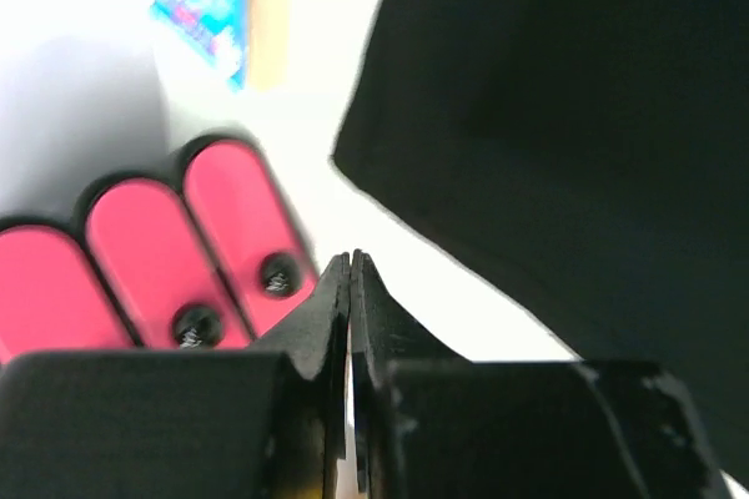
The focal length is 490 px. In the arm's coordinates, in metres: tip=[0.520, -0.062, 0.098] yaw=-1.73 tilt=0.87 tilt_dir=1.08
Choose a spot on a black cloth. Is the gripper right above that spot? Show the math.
Black cloth: at (547, 117)
Going straight down, the gripper lands at: (499, 171)
Offset right in the image ≈ 0.014 m
Offset up in the image ≈ 0.028 m
Image right, in the arm's axes = (cos(yaw), sin(yaw)) = (cos(-1.73), sin(-1.73)) = (-0.159, -0.987)
Image up, in the arm's axes = (-sin(yaw), cos(yaw)) = (0.987, -0.159)
Move = offset right × image right + offset up × image up = 0.014 × (-0.159, -0.987) + 0.028 × (0.987, -0.159) = (0.025, -0.018) m
New position = tip + move = (0.520, -0.062) + (0.025, -0.018) = (0.545, -0.080) m
Length of the move = √(0.025² + (-0.018)²) = 0.031 m
Lined up (within 0.02 m)? 0.031 ≥ 0.02, so no
